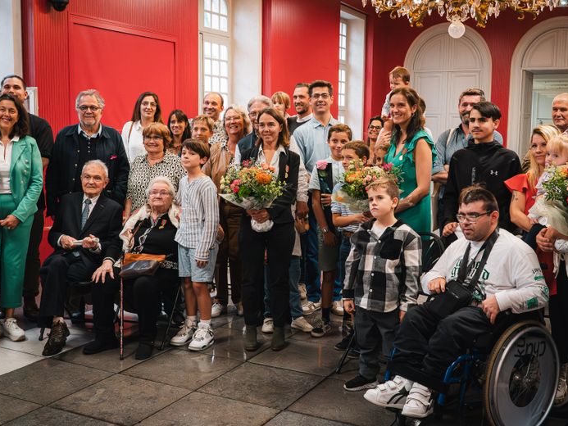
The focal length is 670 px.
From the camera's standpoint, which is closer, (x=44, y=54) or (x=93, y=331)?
(x=93, y=331)

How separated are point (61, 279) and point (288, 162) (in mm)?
1783

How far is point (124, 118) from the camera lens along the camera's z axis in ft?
24.7

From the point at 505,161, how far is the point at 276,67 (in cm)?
600

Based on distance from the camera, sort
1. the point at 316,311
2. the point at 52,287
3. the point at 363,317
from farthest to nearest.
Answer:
the point at 316,311 → the point at 52,287 → the point at 363,317

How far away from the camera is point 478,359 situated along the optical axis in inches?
124

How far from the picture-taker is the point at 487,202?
3385mm

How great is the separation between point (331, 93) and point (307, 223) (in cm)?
133

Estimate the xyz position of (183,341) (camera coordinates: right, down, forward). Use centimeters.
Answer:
(-71, 91, 478)

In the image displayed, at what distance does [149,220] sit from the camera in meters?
4.90

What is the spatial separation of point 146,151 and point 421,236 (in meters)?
2.46

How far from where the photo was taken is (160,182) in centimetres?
482

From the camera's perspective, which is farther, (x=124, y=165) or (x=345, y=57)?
(x=345, y=57)

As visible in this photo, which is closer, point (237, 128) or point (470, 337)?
point (470, 337)

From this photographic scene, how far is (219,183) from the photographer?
5.40 metres

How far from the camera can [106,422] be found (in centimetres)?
350

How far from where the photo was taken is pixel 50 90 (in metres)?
6.53

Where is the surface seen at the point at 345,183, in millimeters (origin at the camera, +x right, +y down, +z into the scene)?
(382, -181, 4182)

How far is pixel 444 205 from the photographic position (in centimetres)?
441

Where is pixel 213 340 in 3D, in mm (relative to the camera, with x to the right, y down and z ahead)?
(-508, 920, 4868)

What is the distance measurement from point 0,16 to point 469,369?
5.40 metres

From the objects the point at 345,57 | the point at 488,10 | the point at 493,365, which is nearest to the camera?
the point at 493,365

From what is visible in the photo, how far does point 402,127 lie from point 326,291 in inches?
52.9
